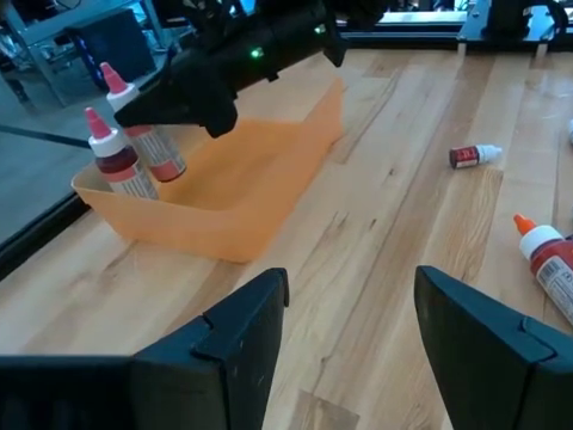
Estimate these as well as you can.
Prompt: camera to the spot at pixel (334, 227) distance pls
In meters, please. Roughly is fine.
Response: 0.34

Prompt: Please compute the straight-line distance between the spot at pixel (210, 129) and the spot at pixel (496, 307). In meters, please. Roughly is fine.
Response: 0.26

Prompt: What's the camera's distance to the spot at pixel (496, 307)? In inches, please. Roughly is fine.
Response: 3

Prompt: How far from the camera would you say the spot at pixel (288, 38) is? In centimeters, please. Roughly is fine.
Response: 33

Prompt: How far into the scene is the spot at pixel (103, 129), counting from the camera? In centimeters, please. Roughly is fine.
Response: 35

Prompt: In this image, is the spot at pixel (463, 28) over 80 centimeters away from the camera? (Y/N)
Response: N.

